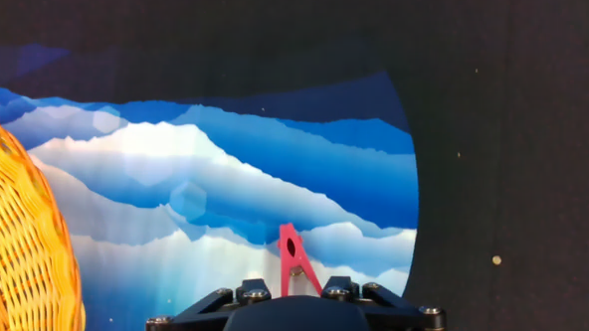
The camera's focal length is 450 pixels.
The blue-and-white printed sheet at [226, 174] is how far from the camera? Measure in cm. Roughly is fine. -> Depth: 31 centimetres.
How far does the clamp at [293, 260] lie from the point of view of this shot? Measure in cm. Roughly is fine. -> That's 29 centimetres.
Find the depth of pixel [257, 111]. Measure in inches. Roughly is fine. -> I'd say 12 inches.
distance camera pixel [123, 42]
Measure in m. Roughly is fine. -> 0.32 metres from the camera.
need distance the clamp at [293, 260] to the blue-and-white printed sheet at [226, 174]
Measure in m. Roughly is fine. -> ~0.07 metres
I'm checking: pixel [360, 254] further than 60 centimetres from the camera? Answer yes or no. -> no
